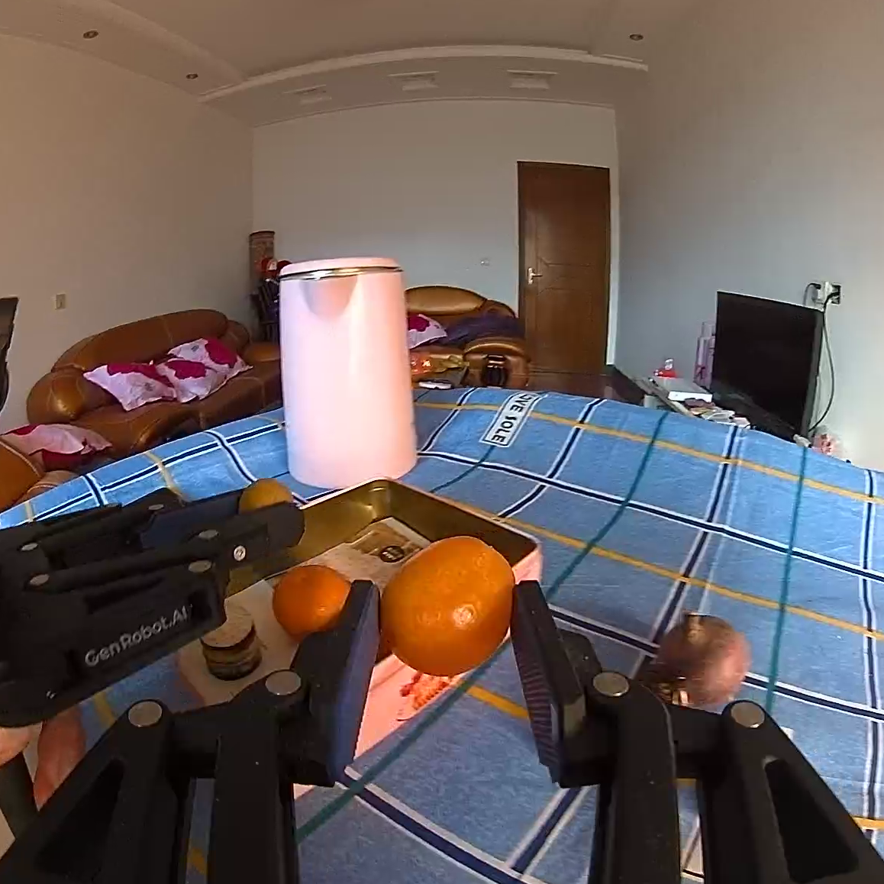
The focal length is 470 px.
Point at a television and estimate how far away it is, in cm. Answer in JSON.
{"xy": [769, 344], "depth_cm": 142.5}
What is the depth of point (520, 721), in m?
0.204
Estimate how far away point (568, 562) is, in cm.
32.3
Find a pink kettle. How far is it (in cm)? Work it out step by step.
Pixel: (349, 403)
Endpoints: (282, 378), (409, 368)
Span in pixels = √((409 − 282)² + (378 − 368)²) = 127 px
True span ≈ 12.5 cm
Distance from the camera = focal length × true span / span in pixels = 470 × 12.5 / 127 = 46.3 cm
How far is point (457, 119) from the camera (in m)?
3.502
